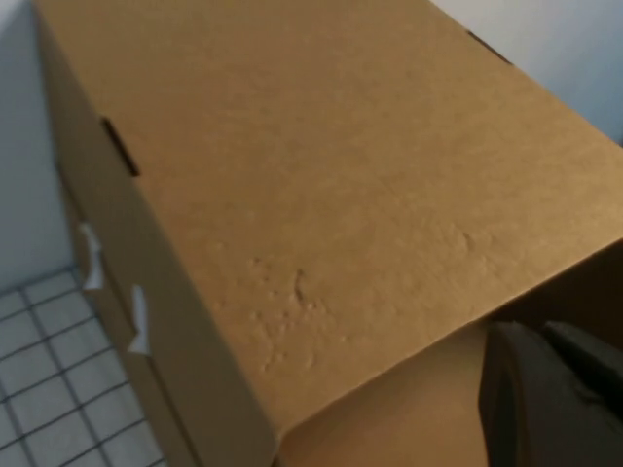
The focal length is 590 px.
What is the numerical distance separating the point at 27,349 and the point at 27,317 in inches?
1.33

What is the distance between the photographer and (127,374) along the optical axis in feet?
1.654

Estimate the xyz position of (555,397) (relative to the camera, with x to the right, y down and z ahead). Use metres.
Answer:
(0.035, 0.022, 0.083)

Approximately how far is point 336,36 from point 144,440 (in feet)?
1.131

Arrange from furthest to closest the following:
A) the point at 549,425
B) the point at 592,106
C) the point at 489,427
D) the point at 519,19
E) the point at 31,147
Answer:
1. the point at 592,106
2. the point at 519,19
3. the point at 31,147
4. the point at 489,427
5. the point at 549,425

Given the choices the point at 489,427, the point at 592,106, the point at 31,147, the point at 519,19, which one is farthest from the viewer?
the point at 592,106

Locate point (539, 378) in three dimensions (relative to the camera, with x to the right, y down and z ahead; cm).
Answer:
(3.5, 2.1, 8.9)

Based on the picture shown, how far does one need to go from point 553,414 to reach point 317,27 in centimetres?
33.2

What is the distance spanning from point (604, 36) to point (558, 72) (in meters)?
0.078

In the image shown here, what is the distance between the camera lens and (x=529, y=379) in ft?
0.292

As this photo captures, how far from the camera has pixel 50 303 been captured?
55.2cm

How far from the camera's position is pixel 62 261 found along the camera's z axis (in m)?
0.563

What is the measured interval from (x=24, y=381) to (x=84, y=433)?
7.1 cm

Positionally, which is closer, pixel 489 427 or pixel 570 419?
pixel 570 419

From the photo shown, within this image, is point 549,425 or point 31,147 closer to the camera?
point 549,425

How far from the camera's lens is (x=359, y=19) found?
37.7cm

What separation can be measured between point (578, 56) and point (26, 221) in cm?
72.2

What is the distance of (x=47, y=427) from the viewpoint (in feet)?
1.570

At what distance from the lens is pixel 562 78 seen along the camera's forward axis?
0.831 metres

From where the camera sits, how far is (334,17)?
37.8cm

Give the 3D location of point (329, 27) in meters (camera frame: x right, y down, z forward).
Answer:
(0.015, -0.134, 0.371)

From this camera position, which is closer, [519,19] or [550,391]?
[550,391]

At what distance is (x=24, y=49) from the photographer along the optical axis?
394mm
